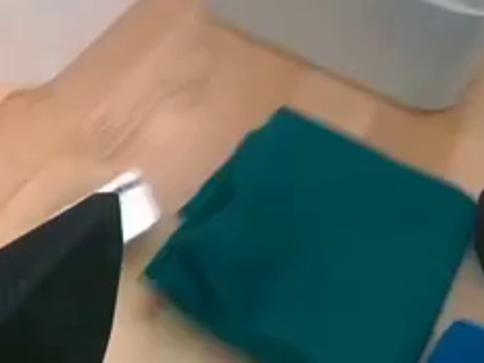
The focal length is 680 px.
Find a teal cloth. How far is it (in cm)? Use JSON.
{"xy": [307, 257], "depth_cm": 30.6}
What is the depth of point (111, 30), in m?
0.43
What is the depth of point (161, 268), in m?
0.29
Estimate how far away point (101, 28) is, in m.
0.42
